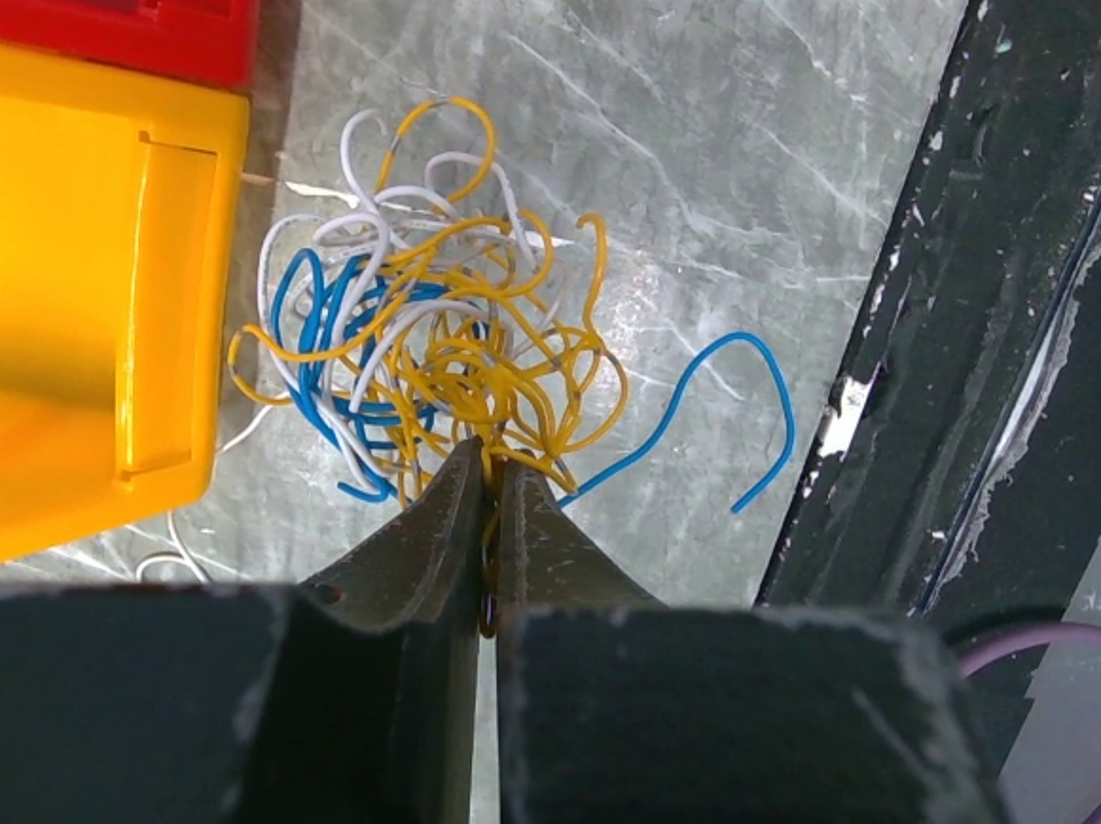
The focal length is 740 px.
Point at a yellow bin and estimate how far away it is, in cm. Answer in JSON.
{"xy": [84, 179], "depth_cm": 22.2}
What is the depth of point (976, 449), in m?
0.264
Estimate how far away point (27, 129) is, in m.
0.217
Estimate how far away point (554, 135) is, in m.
0.226
